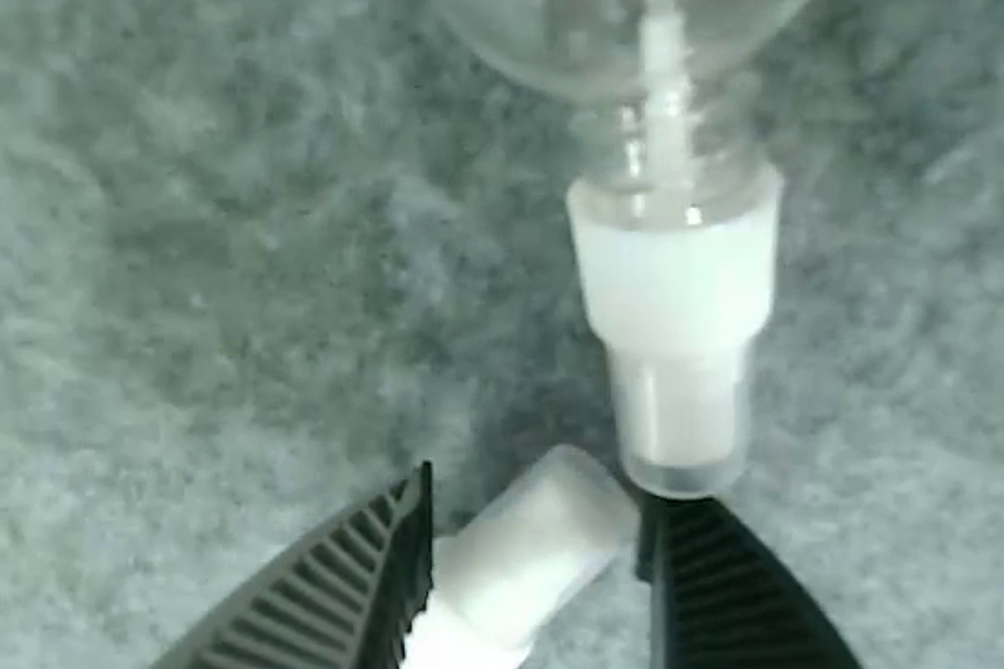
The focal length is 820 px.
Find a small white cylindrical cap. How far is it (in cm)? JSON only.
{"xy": [503, 595], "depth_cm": 13.2}
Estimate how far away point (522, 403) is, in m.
0.132
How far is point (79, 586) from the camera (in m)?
0.151
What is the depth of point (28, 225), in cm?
12.3
